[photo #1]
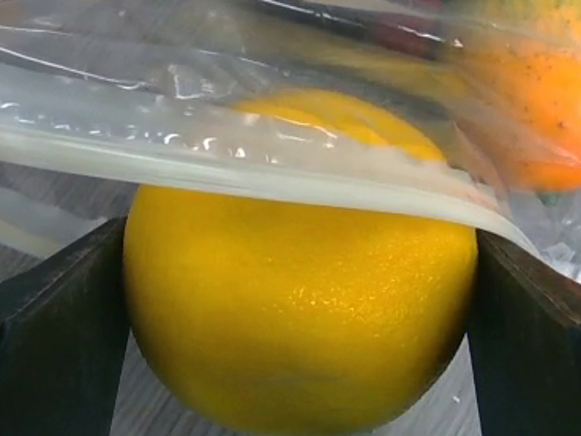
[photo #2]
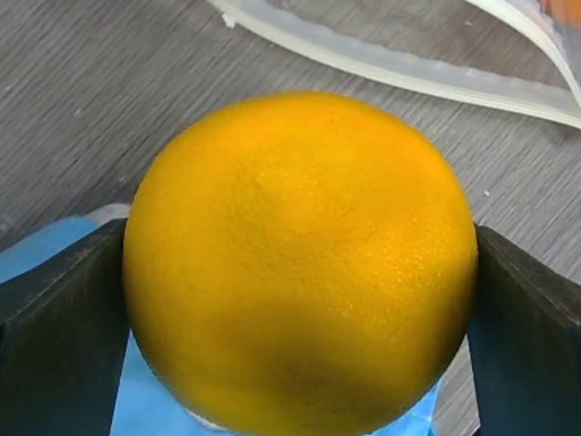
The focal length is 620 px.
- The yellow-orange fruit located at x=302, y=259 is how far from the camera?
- 11.0 cm
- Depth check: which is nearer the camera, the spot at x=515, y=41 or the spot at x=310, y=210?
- the spot at x=310, y=210
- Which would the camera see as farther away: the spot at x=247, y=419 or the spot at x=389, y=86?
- the spot at x=389, y=86
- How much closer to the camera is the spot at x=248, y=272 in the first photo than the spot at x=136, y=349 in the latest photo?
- 7.9 cm
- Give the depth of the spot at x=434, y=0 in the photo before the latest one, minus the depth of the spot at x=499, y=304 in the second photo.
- 3.1 cm
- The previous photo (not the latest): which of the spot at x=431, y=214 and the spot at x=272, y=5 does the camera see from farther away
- the spot at x=272, y=5
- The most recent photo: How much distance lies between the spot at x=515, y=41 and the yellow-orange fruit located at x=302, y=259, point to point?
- 17.3 cm
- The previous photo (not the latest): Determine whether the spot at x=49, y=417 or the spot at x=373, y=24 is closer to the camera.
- the spot at x=49, y=417
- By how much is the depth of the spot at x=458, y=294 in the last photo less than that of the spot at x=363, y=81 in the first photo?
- 3.4 cm
